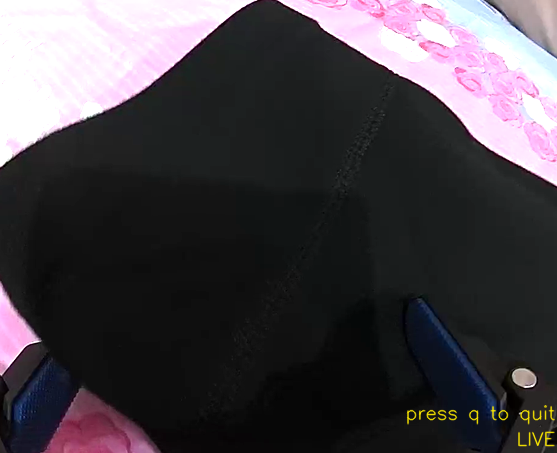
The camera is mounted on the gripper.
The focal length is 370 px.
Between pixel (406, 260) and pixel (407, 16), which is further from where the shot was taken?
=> Pixel (407, 16).
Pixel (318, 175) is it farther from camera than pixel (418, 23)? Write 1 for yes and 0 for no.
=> 0
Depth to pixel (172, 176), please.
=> 12.2 cm.
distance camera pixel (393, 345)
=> 11.9 cm.
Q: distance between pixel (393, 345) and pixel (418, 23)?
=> 24.6 cm.
